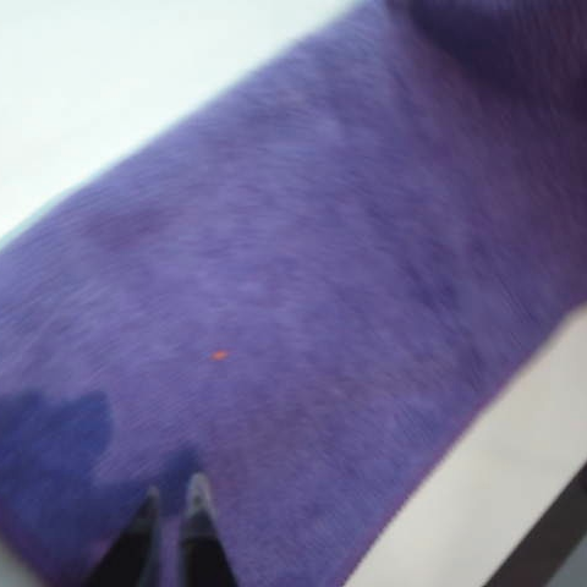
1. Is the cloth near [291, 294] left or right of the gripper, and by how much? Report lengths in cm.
From here, 2.9cm right.
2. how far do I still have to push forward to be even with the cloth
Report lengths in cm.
9.0cm along the approach axis.
